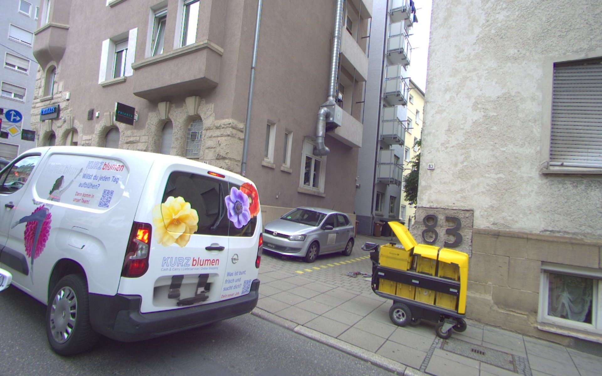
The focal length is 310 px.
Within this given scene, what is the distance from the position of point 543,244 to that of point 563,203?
2.13 feet

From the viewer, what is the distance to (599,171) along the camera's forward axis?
15.0 ft

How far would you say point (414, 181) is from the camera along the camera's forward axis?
885 inches

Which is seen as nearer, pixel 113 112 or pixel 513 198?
pixel 513 198

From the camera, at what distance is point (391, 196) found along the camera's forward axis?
23.5 meters

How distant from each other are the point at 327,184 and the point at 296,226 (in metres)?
5.27

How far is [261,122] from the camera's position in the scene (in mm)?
9514

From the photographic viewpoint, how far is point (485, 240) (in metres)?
5.07

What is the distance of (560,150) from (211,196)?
5.31 metres

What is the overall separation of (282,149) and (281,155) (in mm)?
202

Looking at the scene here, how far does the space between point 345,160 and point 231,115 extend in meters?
7.51

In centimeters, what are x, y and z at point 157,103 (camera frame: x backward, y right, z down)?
(-1048, -490, -303)

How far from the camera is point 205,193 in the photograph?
169 inches

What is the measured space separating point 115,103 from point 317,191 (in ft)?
26.2

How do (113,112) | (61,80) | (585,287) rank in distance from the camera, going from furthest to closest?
(61,80), (113,112), (585,287)

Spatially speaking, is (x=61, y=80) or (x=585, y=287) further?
(x=61, y=80)

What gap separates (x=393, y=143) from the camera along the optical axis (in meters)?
21.5

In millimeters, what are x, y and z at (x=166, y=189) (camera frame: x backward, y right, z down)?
(-2599, -1143, -55)

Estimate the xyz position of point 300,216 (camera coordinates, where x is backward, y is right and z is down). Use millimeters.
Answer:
(-10376, -69, 654)

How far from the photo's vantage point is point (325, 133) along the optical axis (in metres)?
12.0

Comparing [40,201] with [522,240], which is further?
[522,240]

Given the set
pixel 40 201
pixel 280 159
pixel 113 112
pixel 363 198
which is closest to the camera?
pixel 40 201

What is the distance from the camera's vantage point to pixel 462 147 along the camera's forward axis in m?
5.44
